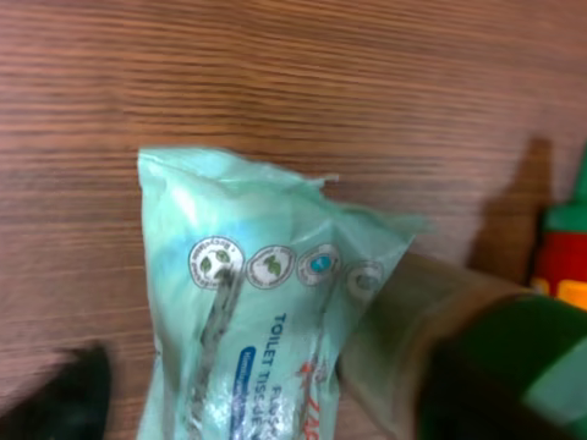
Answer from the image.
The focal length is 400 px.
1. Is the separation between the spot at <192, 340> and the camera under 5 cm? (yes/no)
no
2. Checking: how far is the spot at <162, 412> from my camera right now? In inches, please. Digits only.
4.9
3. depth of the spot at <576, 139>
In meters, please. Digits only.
0.201
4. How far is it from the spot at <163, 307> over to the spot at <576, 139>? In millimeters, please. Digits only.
209
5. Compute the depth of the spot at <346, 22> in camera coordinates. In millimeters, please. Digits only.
155
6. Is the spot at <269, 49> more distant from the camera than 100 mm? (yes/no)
yes
